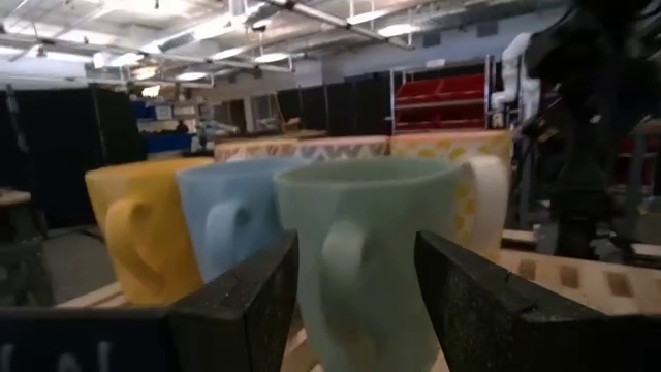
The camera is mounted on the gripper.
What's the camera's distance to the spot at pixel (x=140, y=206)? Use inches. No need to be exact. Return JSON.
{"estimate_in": 8}

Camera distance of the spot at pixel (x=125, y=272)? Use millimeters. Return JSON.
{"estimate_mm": 232}

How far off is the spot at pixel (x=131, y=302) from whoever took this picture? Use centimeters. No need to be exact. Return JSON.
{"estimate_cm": 25}

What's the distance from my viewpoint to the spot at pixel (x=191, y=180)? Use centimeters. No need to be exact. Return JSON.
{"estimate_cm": 18}

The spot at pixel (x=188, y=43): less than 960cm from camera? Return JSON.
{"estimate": true}

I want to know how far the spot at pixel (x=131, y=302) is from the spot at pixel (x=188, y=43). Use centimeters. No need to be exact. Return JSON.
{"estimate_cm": 600}

